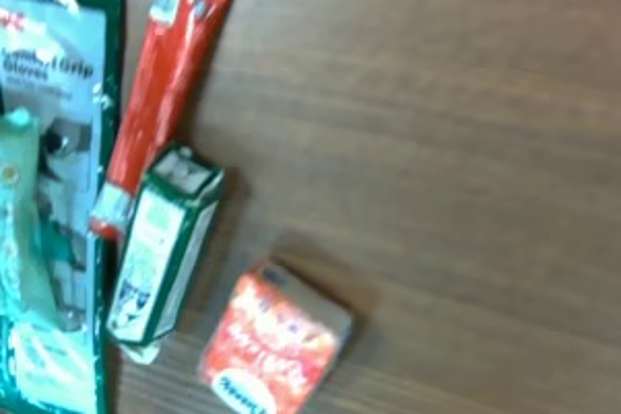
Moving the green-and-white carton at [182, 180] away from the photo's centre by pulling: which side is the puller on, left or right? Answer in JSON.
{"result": "left"}

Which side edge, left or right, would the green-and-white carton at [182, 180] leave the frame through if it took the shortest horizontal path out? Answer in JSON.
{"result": "left"}

